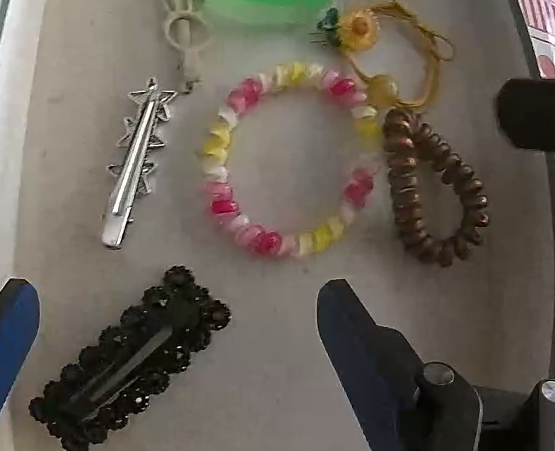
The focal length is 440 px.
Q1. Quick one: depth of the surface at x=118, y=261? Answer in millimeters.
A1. 145 millimeters

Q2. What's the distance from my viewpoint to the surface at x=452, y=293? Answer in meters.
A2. 0.165 meters

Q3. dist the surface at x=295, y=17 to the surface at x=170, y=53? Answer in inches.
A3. 2.0 inches

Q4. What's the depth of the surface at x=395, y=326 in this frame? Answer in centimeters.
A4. 16.0 centimeters

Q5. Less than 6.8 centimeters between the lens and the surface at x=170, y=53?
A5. Nope

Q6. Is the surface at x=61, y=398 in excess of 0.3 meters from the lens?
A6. Nope

